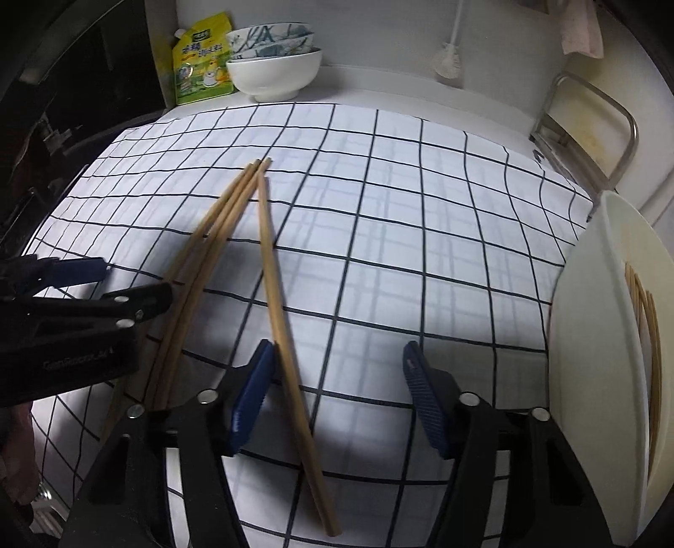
1. In this picture, how far from the camera is the point at <326, 90>, in mm?
327 millimeters
2. Which is nearest the camera out of the point at <336, 259> and the point at <306, 162>?
the point at <336, 259>
3. how far is the point at <308, 114> from the point at <326, 90> in real life
Give it in mm.
156 millimeters
